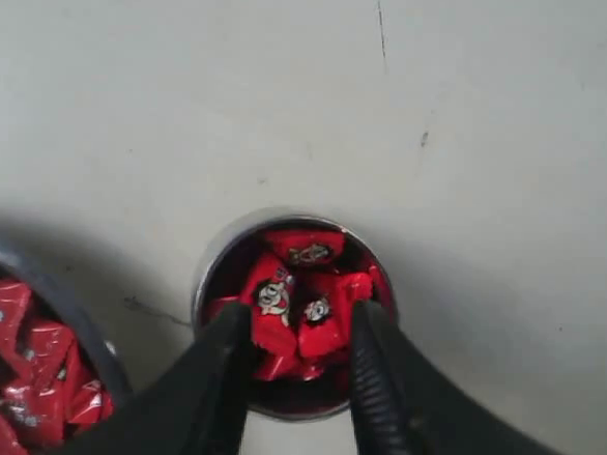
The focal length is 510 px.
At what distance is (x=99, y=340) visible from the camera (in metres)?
0.19

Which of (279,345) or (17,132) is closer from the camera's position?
(279,345)

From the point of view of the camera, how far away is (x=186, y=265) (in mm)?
235

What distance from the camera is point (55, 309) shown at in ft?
0.63

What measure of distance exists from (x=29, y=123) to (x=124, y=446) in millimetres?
199

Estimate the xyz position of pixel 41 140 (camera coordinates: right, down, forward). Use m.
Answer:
(-0.115, -0.038, 0.224)

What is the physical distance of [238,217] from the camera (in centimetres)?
23.7

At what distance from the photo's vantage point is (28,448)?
20.8cm

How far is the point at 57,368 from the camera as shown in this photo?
0.688 feet

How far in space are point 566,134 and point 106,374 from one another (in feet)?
0.79

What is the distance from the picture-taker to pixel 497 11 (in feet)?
0.83

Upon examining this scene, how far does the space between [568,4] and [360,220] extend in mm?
156

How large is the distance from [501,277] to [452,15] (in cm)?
13.3

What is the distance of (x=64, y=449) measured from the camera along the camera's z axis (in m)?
0.06

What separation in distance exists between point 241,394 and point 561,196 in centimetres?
21.9

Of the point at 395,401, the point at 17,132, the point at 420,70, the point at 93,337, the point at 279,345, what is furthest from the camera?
the point at 420,70

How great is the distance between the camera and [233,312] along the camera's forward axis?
0.357 ft

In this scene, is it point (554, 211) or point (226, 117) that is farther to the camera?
point (554, 211)

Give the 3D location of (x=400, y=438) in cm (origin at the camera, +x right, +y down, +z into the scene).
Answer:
(1.4, 3.0, 7.4)

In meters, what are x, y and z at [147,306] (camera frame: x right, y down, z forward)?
(-0.070, 0.035, 0.233)

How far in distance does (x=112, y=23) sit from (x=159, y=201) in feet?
0.27

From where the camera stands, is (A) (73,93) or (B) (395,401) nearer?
(B) (395,401)

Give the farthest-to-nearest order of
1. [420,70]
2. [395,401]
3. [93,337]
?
1. [420,70]
2. [93,337]
3. [395,401]
